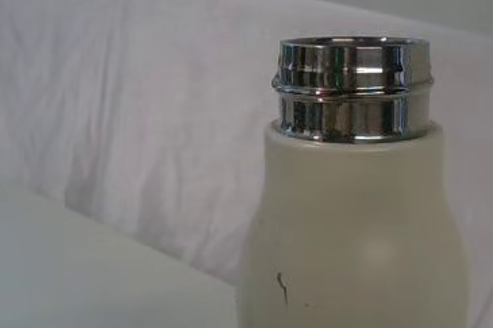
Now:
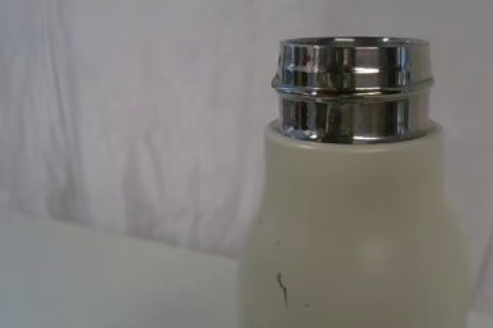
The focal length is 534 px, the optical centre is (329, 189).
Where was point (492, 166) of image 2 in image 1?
[492, 252]
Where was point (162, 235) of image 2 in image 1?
[169, 246]
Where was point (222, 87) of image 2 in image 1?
[258, 123]
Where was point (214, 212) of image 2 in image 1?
[223, 236]
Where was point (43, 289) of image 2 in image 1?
[54, 278]
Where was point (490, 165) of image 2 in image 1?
[491, 251]
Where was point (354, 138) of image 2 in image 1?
moved
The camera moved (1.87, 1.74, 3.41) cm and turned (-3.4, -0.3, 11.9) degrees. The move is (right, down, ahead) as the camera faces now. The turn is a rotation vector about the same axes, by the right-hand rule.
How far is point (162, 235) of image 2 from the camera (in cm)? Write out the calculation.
In image 1: (169, 246)
Lens distortion: small
Corrected for the turn = (169, 246) rotated by (3.4, 0.3, -11.9) degrees = (185, 245)
Shift in x = 185 - 162 = 23 px
Pixels from centre = 185 - 329 = -144 px
Depth = (focal length · move right - pixels from centre · move ahead) / shift = (534 · 1.87 - (-144) · 3.41) / 23 = (998.58 - (-491.04)) / 23 = 1489.62 / 23 = 64.8 cm
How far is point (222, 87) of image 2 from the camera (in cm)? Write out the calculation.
In image 1: (258, 123)
Lens distortion: small
Corrected for the turn = (258, 123) rotated by (3.4, 0.3, -11.9) degrees = (245, 107)
Shift in x = 245 - 222 = 23 px
Pixels from centre = 245 - 329 = -84 px
Depth = (focal length · move right - pixels from centre · move ahead) / shift = (534 · 1.87 - (-84) · 3.41) / 23 = (998.58 - (-286.44)) / 23 = 1285.02 / 23 = 55.9 cm
